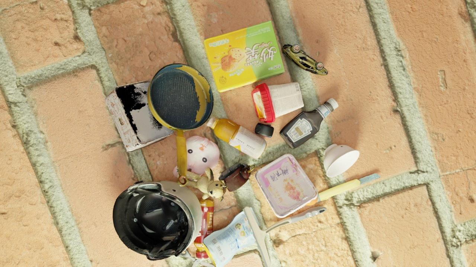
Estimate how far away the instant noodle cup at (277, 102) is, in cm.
101.4
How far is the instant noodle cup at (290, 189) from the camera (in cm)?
101.7
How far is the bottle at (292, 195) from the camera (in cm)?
105.8
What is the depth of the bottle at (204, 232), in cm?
104.3
